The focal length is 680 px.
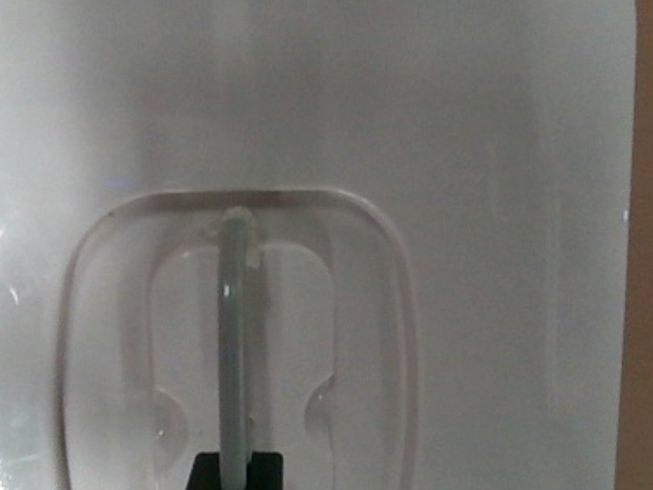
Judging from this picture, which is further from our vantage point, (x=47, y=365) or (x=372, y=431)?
(x=372, y=431)

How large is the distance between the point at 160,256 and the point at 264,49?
7.3cm

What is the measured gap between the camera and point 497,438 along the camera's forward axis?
0.25m

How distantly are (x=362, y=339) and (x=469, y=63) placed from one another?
10.0cm

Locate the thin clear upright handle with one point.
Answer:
(237, 334)

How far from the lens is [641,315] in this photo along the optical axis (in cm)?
40.3

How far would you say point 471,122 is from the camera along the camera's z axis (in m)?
0.23

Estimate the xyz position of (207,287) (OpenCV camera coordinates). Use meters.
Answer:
(-0.037, 0.013, 0.204)

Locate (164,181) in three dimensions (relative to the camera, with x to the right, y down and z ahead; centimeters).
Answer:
(-5.1, -2.0, 20.6)

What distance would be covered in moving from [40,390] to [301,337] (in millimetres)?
83

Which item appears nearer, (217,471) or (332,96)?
(217,471)

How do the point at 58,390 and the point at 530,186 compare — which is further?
the point at 530,186

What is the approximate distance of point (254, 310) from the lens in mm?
215

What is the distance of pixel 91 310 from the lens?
201 millimetres

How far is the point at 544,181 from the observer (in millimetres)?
244

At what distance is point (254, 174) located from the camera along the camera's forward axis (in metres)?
0.21

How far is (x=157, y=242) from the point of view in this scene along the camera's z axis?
204mm

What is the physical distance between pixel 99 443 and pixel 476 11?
0.18 meters
